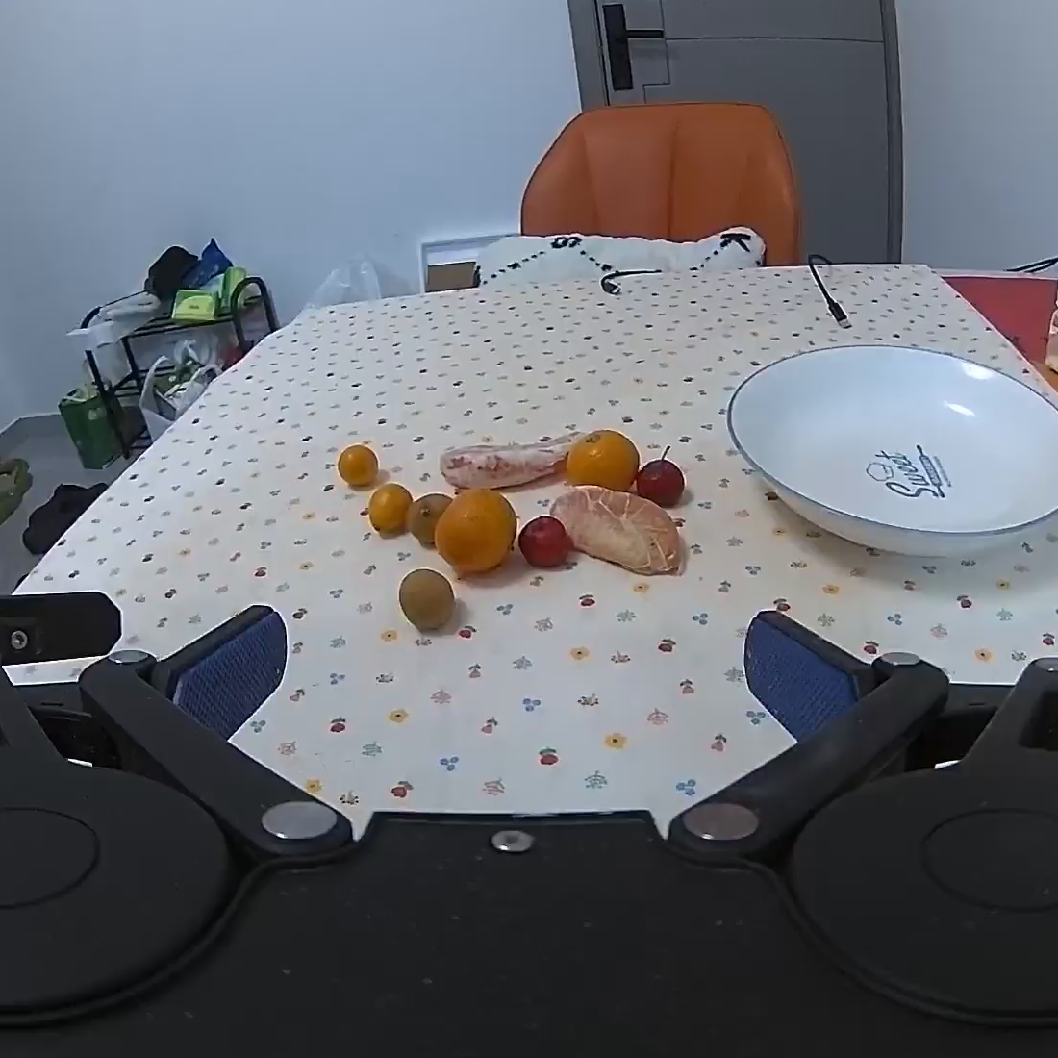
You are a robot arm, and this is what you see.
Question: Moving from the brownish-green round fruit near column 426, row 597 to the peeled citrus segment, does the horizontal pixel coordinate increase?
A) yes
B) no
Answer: A)

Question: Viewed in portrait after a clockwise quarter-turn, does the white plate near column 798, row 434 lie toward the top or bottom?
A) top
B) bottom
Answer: B)

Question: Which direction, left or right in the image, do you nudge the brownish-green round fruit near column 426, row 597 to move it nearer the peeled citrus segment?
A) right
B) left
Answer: A)

